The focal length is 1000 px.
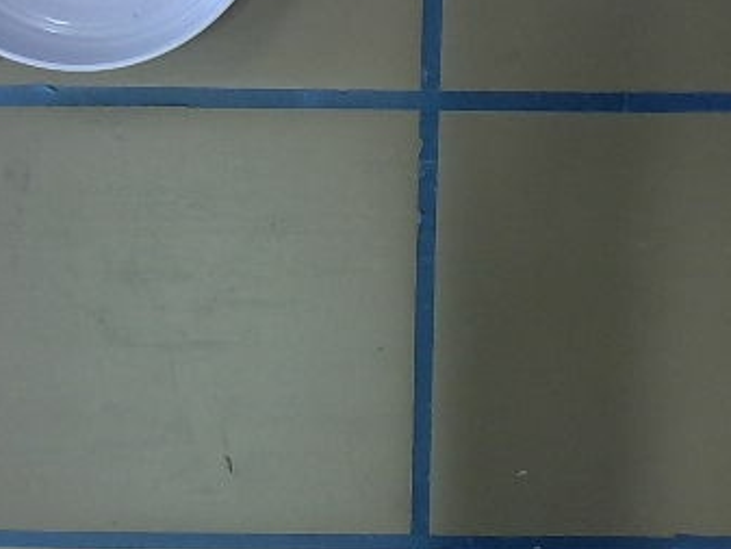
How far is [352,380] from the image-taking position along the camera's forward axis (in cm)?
53.0

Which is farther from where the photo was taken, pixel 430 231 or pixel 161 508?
pixel 161 508

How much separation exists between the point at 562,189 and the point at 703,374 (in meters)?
0.12

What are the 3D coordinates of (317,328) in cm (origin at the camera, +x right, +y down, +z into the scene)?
(-2.5, 2.8, 52.5)

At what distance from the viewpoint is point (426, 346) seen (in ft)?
1.72

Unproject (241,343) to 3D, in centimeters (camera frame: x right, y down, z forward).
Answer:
(-6.5, 3.6, 52.8)

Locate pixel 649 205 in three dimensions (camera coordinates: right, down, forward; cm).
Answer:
(14.5, -3.5, 50.7)

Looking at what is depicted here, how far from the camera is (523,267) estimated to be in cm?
51.5

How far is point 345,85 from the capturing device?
49.8 centimetres

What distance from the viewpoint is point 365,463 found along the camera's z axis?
0.54 m

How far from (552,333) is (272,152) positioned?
172mm

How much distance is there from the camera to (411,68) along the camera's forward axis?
49.6 cm

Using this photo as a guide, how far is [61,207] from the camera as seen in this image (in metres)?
0.52

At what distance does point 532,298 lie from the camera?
519 mm

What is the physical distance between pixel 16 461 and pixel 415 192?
0.26 meters

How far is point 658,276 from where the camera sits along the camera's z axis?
1.688 feet

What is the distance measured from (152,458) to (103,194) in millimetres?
144

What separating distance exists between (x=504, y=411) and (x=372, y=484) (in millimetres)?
81

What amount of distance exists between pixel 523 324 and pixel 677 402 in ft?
0.30

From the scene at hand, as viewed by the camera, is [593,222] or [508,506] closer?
[593,222]
